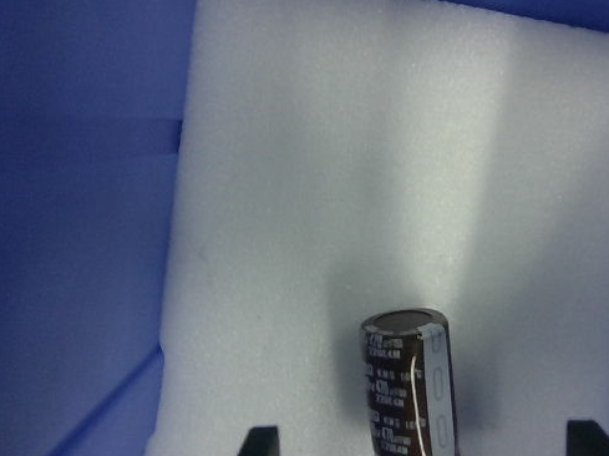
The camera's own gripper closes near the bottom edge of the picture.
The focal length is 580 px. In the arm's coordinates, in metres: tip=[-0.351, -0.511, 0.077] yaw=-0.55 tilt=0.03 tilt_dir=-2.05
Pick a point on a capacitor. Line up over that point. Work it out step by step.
Capacitor: pixel (404, 343)
Spot straight below the gripper: (412, 388)
Offset right in the image ≈ -0.003 m
Offset up in the image ≈ 0.017 m
Image right, in the arm's axes = (cos(yaw), sin(yaw)) = (cos(-0.55), sin(-0.55)) = (0.853, -0.523)
Image up, in the arm's axes = (-sin(yaw), cos(yaw)) = (0.523, 0.853)
Move = offset right * image right + offset up * image up = -0.003 * (0.853, -0.523) + 0.017 * (0.523, 0.853) = (0.006, 0.016) m
Goal = tip + move = (-0.351, -0.511) + (0.006, 0.016) = (-0.345, -0.495) m
Distance to move = sqrt(0.006^2 + 0.016^2) = 0.017 m
Lined up to begin with (within 0.02 m)? 0.017 < 0.02, so yes
